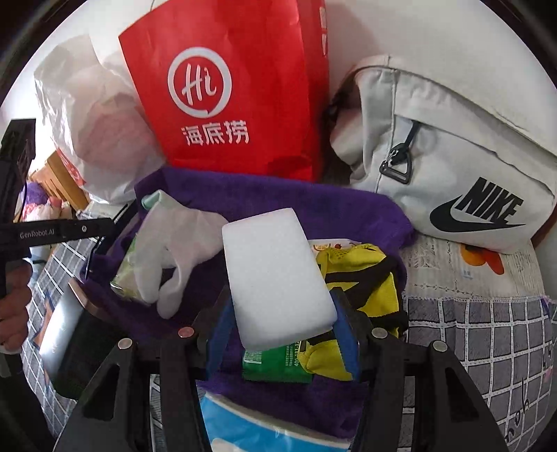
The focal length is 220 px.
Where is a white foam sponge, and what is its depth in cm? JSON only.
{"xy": [281, 298], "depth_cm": 10.8}
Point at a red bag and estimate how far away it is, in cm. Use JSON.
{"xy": [230, 80], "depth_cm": 16.3}
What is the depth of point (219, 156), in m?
0.246
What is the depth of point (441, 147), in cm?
14.4
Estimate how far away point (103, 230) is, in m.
0.160
